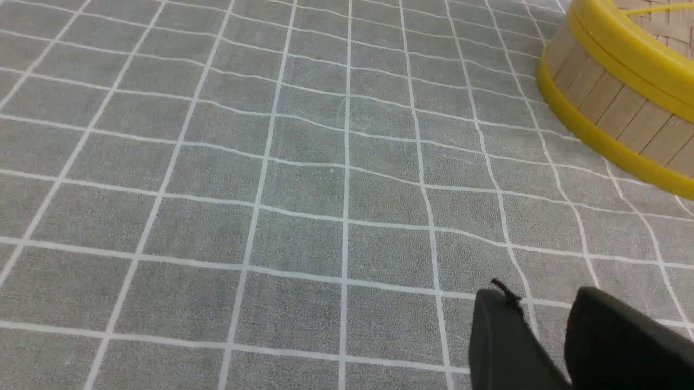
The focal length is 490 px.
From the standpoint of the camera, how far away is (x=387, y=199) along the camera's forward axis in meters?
0.283

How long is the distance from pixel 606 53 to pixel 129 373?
1.157 ft

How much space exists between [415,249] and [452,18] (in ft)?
1.029

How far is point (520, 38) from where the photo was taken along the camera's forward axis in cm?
48.1

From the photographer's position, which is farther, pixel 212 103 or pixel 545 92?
pixel 545 92

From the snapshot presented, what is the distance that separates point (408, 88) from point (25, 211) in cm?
26.3

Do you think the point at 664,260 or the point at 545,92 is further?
the point at 545,92

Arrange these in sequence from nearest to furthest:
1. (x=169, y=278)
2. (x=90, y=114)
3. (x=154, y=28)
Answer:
(x=169, y=278) → (x=90, y=114) → (x=154, y=28)

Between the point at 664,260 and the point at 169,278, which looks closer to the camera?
the point at 169,278

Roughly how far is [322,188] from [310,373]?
4.25 inches

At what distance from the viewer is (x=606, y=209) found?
0.327 metres

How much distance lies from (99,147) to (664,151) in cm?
36.2

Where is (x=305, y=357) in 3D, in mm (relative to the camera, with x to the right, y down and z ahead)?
(-18, 66, 206)

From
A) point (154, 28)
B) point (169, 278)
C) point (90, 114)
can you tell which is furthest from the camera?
point (154, 28)

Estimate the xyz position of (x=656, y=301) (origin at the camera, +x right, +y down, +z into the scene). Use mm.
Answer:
(174, 57, 279)

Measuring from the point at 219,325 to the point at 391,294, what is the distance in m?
0.082

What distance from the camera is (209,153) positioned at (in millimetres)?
275

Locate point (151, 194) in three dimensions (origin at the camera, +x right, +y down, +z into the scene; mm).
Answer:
(-99, -3, 245)

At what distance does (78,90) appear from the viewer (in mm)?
284

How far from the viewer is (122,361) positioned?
0.186m

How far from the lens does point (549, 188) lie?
1.073 ft

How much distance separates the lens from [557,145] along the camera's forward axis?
36.7 cm

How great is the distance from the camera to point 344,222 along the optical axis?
0.263 m
